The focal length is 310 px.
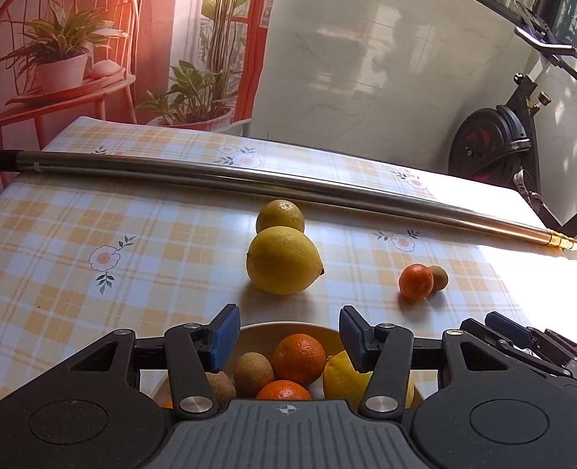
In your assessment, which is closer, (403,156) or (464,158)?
(464,158)

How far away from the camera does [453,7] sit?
0.986m

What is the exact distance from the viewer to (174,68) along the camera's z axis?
0.811 meters

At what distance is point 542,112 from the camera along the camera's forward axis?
1.006 meters

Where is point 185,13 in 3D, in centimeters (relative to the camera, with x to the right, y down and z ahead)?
(-29.5, -63.4, 70.7)

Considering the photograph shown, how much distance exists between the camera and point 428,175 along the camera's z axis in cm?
51.1

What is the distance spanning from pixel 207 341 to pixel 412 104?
5.057ft

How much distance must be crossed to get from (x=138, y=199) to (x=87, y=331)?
167 millimetres

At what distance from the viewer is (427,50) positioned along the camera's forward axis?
1.154m

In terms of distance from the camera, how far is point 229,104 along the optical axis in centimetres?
105.5

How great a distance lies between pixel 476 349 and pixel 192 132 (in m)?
0.475

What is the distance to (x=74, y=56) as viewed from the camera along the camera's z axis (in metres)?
0.552

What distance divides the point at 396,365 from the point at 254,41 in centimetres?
113.3

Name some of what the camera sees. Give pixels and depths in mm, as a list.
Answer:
- long metal pole (227, 175): 345 mm
- exercise bike (505, 141): 1001 mm
- small orange (416, 281): 280 mm
- pale bowl (264, 331): 214 mm
- kiwi (439, 277): 295 mm

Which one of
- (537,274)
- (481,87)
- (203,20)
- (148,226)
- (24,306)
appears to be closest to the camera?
(24,306)

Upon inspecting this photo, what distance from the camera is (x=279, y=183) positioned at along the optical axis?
13.97 inches

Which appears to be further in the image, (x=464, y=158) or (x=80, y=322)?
(x=464, y=158)

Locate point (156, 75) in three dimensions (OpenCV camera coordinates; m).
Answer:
(-0.388, -0.470, 0.787)
